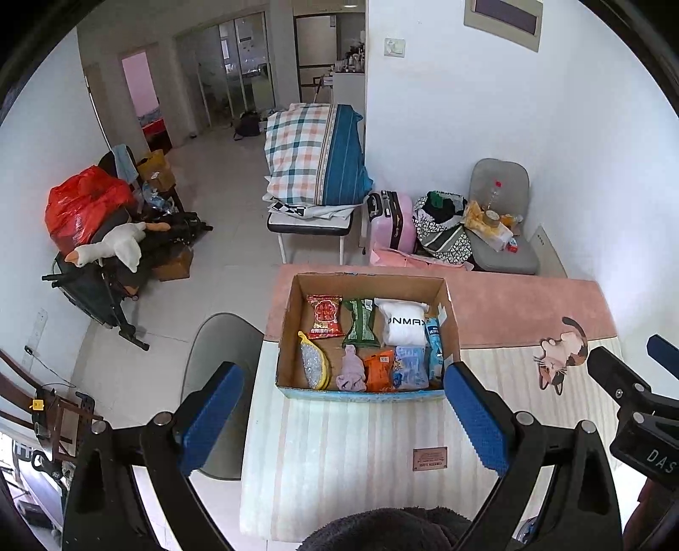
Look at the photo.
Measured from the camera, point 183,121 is 3011 millimeters away.
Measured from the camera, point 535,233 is 1097 millimeters away.
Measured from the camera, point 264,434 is 452 millimeters away.
